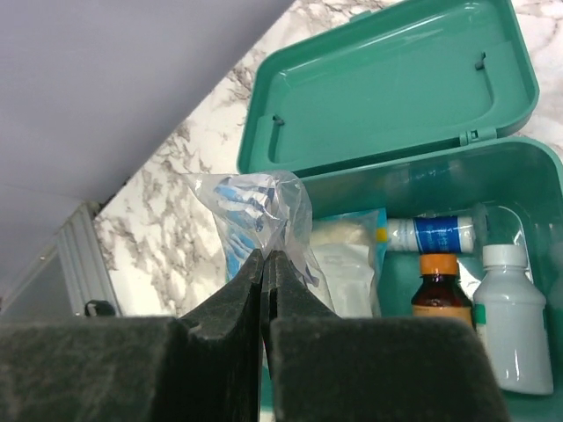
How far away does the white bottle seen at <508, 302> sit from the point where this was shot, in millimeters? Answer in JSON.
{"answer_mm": 237}
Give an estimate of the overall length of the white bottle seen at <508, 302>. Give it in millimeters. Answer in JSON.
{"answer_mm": 98}
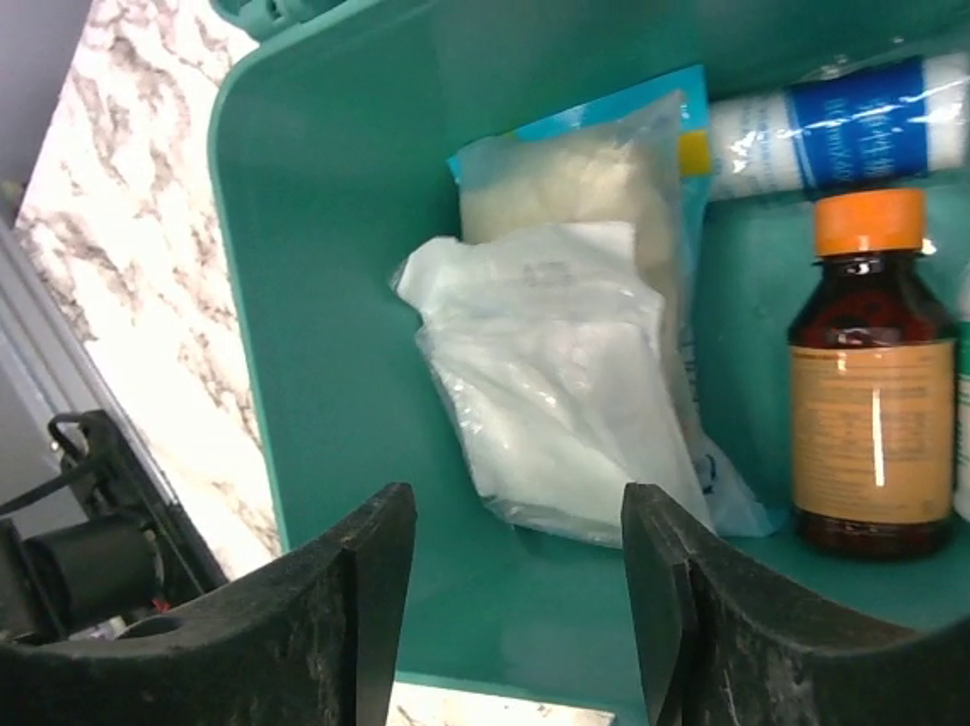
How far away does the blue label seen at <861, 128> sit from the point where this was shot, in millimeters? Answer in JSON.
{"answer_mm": 178}
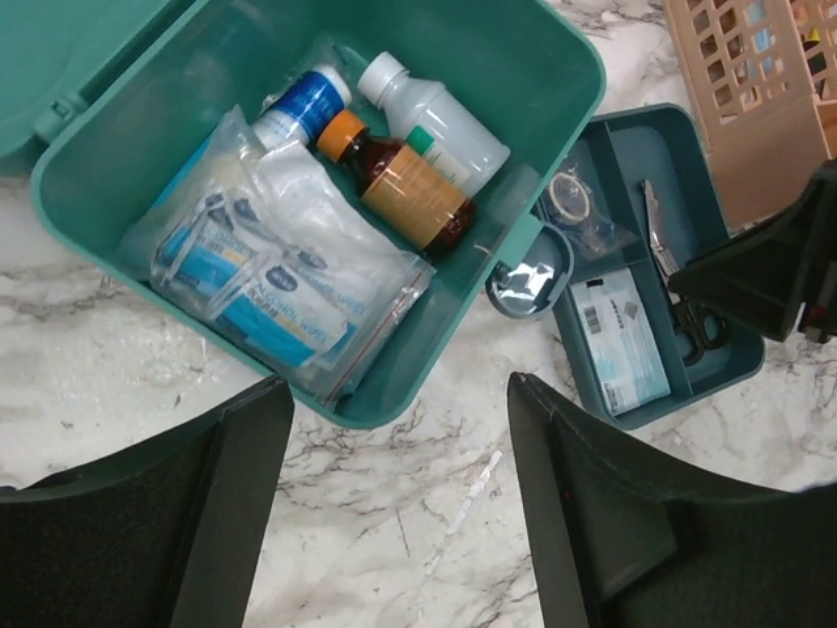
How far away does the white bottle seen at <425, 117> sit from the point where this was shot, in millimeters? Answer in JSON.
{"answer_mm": 305}
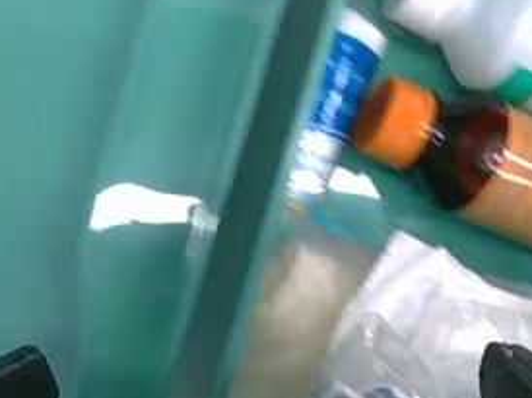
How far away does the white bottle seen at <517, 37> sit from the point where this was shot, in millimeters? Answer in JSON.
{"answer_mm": 254}
